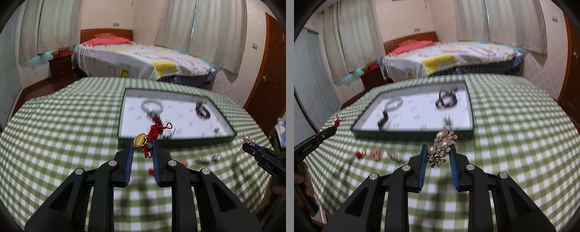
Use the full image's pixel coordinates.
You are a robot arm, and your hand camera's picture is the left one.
camera range to the green-edged tray near (176, 140) (metres):
0.210
depth of the green checked cloth near (62, 124) (metres):
0.237
the gold charm near (140, 141) observed depth (metres):
0.124
point (128, 21) distance to camera (metres):
2.052
point (190, 197) depth (metres):
0.043
depth reading for point (137, 36) (metres):
2.266
point (76, 90) range from camera (metres):
0.398
point (143, 173) distance from viewpoint (metres):
0.179
